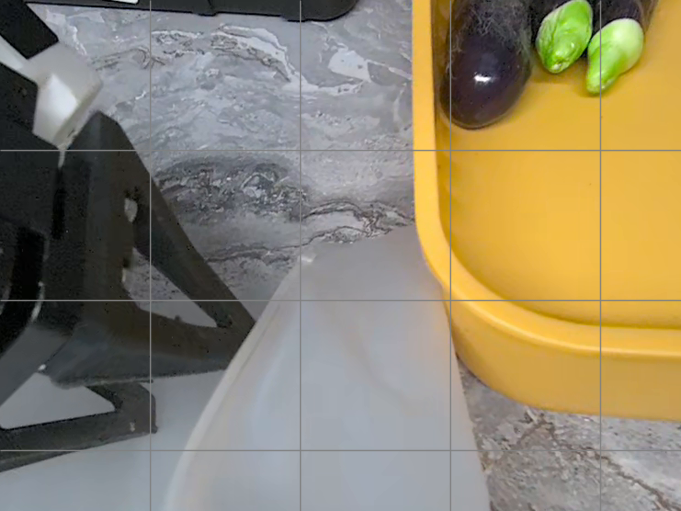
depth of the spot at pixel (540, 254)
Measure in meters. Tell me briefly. Depth: 0.292m.
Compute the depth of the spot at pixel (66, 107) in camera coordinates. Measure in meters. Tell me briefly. Somewhere near 0.172m.
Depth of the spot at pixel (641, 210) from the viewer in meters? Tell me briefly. I'd say 0.302m.
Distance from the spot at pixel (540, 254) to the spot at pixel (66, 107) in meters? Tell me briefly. I get 0.206m.
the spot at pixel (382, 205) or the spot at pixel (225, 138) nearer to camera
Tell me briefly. The closer one is the spot at pixel (382, 205).
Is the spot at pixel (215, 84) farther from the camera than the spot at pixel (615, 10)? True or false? true
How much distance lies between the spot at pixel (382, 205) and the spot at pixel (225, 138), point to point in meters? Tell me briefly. I get 0.111m.
